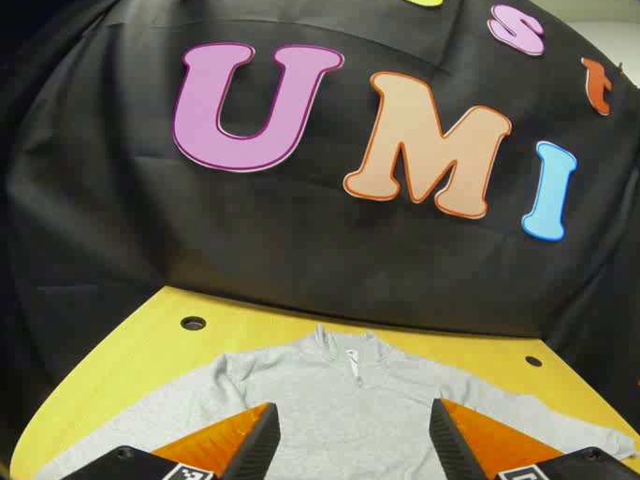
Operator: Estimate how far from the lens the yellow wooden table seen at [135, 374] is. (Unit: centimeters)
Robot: Around 35.3 centimeters
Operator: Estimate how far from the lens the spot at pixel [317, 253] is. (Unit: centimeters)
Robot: Around 62.4 centimeters
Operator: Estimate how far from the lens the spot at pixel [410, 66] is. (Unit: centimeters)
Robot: Around 48.9 centimeters
